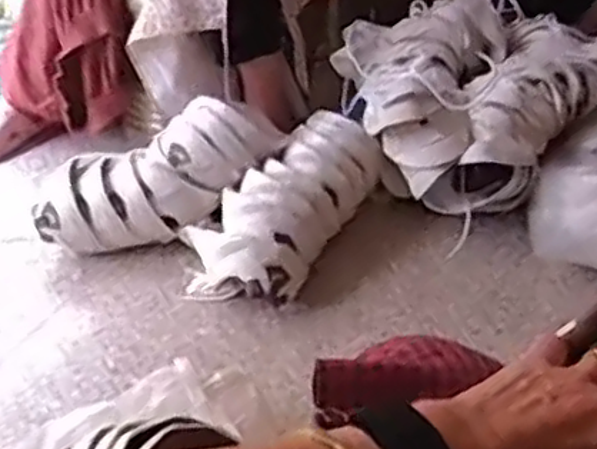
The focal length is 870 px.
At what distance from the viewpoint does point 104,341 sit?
119.7cm

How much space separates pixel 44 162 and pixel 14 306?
0.368 metres

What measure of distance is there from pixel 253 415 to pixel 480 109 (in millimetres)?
562

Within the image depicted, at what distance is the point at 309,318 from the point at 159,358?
206mm

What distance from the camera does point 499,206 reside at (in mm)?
1371

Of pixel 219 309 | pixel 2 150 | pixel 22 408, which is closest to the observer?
pixel 22 408

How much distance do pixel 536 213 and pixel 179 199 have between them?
543mm

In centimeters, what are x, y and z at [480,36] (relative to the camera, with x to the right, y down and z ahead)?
(29.5, -30.5, 138.6)

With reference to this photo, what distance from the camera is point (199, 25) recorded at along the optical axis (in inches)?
53.03

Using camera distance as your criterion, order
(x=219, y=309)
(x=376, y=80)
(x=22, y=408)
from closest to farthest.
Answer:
(x=22, y=408) < (x=219, y=309) < (x=376, y=80)

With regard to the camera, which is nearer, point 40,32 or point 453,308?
point 453,308

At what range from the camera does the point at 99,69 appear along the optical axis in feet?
4.734

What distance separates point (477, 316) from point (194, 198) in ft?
1.451

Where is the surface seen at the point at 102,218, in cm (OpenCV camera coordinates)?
(-27.7, -1.1, 128.9)

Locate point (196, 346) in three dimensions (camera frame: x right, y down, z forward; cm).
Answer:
(-13.1, 15.9, 117.9)

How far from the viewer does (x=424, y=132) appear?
1.341 m

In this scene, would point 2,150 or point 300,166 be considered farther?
point 2,150

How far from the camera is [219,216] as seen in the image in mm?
1286

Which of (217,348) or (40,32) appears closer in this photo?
(217,348)

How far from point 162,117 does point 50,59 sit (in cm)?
20.0

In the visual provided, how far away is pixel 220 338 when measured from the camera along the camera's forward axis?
3.911ft

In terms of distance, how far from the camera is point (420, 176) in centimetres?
131.0

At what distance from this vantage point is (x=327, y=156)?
1.323 m
